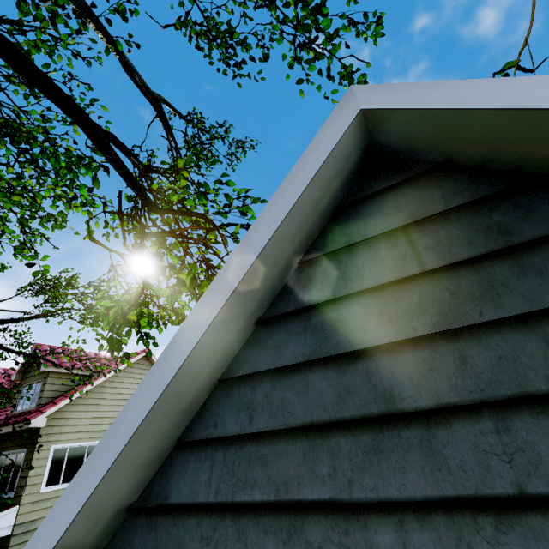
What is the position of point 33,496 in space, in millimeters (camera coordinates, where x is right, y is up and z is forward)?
(-8151, -7485, 9266)

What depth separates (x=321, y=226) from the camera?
1469mm

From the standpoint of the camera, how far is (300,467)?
3.53 ft

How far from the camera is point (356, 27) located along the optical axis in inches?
243

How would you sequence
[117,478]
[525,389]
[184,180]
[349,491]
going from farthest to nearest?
[184,180], [117,478], [349,491], [525,389]

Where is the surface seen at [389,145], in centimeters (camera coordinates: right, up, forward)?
(58, 66, 139)

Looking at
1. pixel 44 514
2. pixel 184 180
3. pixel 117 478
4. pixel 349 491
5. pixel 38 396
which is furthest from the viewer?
pixel 38 396

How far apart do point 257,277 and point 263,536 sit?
1.01 meters

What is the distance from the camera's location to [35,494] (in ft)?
30.6

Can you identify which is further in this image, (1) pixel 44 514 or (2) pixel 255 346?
(1) pixel 44 514

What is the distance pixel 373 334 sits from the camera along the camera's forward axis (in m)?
1.14

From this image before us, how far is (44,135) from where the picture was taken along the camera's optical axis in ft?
17.5

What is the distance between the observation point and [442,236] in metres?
1.18

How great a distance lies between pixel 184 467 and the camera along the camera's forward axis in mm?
1307

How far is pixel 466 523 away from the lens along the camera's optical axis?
0.82 metres

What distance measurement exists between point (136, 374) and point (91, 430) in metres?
3.02

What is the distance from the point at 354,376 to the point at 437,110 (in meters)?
1.12

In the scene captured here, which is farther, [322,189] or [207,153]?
[207,153]

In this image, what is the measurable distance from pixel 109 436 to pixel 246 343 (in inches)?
28.0

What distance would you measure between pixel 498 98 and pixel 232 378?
1587 millimetres

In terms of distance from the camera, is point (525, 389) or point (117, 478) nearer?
point (525, 389)

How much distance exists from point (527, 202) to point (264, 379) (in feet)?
4.32

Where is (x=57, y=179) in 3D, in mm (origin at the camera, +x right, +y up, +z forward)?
(-4731, 2062, 5973)
